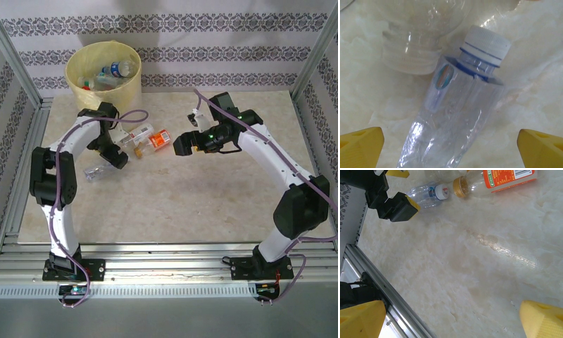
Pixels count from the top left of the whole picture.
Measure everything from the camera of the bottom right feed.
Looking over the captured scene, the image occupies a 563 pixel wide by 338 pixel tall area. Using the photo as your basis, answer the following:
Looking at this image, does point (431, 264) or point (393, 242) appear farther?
point (393, 242)

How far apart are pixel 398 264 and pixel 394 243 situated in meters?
0.073

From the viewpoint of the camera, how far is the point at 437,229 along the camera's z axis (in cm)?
36.0

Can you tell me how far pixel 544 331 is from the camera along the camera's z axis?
7.1 cm

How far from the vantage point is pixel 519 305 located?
0.830 feet

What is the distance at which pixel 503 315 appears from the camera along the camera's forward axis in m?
0.267

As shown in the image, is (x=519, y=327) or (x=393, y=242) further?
(x=393, y=242)

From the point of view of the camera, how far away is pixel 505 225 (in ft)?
0.882

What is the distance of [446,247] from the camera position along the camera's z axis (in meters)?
0.344

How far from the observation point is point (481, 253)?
29.5cm

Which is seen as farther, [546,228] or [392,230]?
[392,230]

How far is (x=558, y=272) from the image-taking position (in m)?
0.223

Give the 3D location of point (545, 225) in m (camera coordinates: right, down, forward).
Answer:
(0.161, -0.052, 0.234)

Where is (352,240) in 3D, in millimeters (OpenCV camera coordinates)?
(-487, -71, 665)

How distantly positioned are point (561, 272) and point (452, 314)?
23.8 cm

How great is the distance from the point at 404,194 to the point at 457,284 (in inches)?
8.65

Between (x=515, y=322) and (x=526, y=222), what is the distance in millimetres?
187
